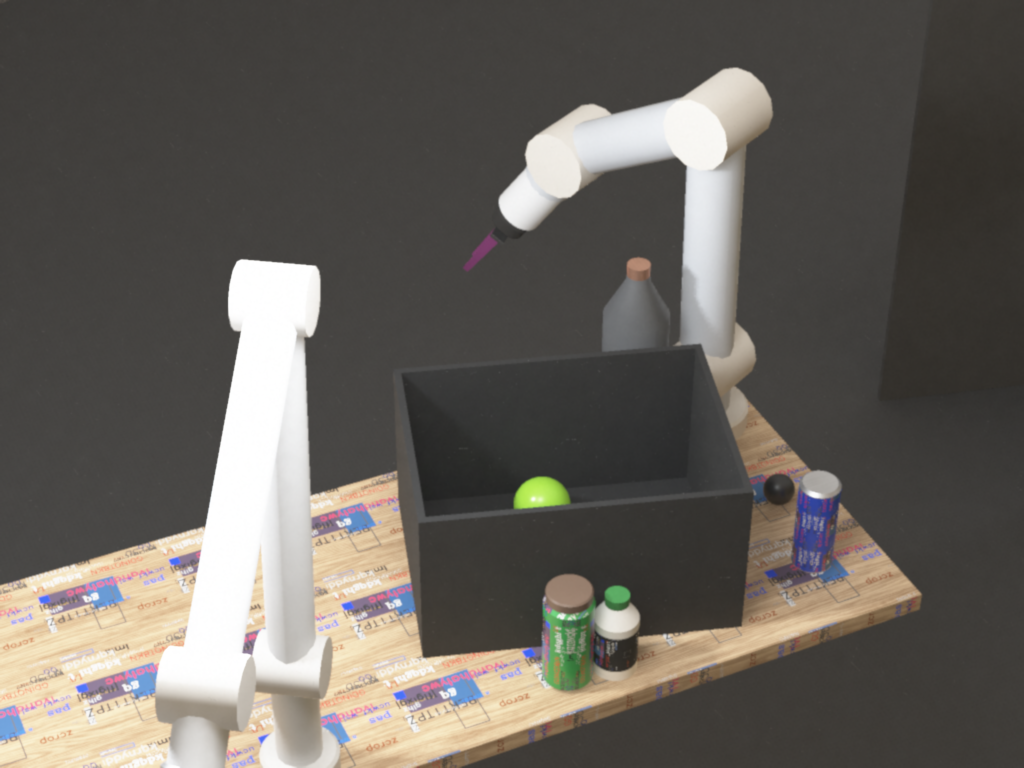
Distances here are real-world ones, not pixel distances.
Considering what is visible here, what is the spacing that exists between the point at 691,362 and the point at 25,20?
10.702 feet

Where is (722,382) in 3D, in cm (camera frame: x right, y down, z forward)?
(28.4, -0.2, 291.4)

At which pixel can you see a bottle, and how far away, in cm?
[616, 636], 257.4 cm

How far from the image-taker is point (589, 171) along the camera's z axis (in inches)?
116.02

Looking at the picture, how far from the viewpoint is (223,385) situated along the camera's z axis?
433.7 centimetres

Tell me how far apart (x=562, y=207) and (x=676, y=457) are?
2.031 meters

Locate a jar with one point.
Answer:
(568,632)

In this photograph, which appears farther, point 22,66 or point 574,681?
point 22,66

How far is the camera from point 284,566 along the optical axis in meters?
2.294

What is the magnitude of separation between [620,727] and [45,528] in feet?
3.790

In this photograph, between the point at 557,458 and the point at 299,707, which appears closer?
the point at 299,707

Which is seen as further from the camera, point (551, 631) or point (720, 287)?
point (720, 287)

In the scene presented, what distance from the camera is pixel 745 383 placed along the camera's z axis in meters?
4.347

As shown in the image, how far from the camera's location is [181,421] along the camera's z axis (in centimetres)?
424.5

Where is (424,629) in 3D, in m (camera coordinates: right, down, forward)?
(-0.106, 0.298, 2.620)

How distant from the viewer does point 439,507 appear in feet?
9.415

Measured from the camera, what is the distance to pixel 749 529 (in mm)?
2596

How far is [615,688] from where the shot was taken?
2.609 metres

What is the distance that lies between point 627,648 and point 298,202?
8.129ft
